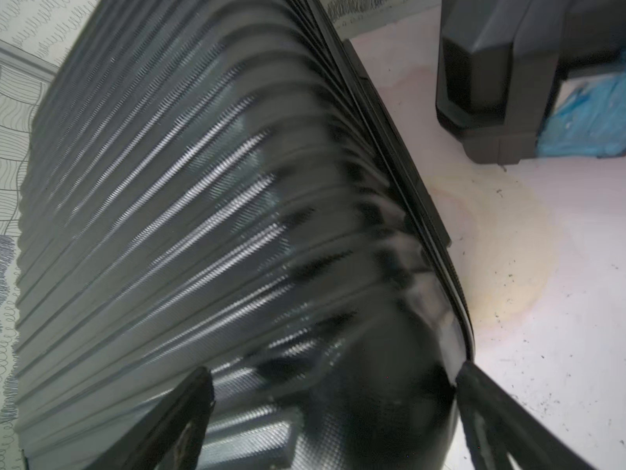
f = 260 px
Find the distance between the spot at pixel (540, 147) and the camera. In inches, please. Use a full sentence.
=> The distance between the lens and the spot at pixel (540, 147) is 7 inches.
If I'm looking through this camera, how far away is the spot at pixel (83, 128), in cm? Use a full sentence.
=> The distance between the lens and the spot at pixel (83, 128) is 22 centimetres.
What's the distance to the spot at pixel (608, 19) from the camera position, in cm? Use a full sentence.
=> The estimated depth of the spot at pixel (608, 19) from the camera is 10 centimetres.
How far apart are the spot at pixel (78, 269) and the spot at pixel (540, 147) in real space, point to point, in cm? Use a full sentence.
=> The spot at pixel (78, 269) and the spot at pixel (540, 147) are 34 centimetres apart.
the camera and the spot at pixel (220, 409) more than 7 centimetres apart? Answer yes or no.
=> Yes
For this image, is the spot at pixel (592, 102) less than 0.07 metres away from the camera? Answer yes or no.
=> No
